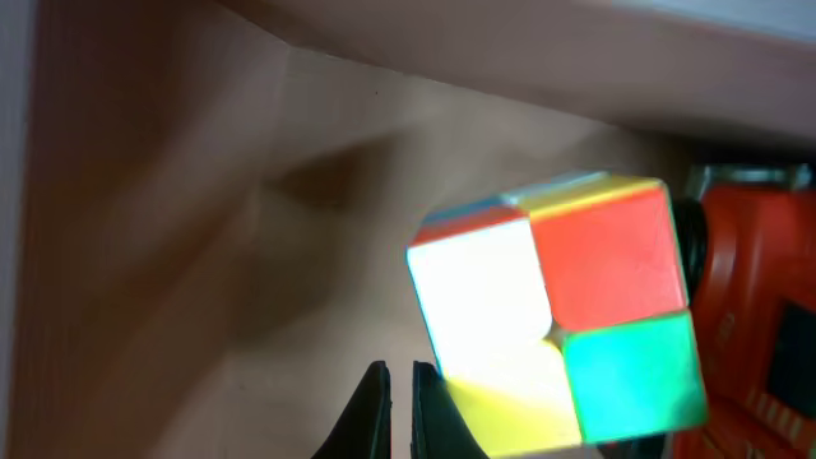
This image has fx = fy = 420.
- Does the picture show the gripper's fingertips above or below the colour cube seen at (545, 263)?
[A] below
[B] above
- [A] below
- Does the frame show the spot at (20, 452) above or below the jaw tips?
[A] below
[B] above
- [A] below
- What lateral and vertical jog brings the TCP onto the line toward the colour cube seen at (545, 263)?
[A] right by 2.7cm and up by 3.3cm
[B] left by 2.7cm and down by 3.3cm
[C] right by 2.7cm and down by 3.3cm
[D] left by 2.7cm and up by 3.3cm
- [A] right by 2.7cm and up by 3.3cm
